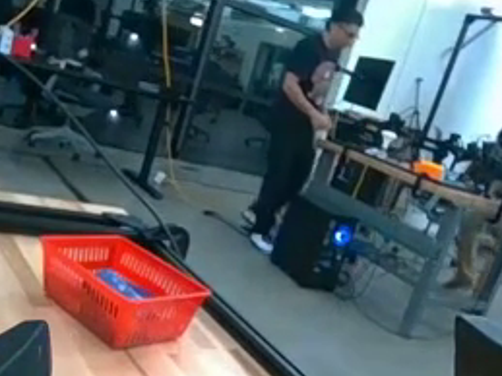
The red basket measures 169 millimetres across.
